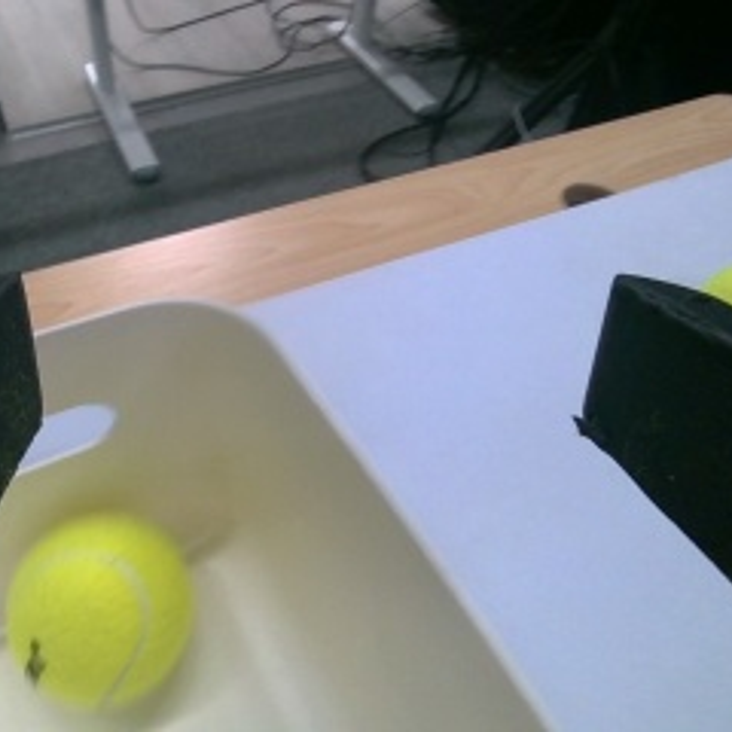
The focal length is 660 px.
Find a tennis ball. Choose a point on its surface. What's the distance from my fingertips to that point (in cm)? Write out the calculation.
Where the fingertips would meet: pixel (299, 336), depth ≈ 10.8 cm
Tennis ball: pixel (99, 596), depth ≈ 22.9 cm
Ahead = object depth - fingertip depth = 22.9 - 10.8 = 12.1 cm
Right of the fingertips ≈ -6.4 cm
Down from the fingertips ≈ 8.4 cm
Distance = √(ahead² + right² + down²) = √(12.1² + (-6.4)² + 8.4²) = 16.1 cm
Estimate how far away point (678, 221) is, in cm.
47.3
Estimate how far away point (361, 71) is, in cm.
194.9
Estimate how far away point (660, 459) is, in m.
0.08
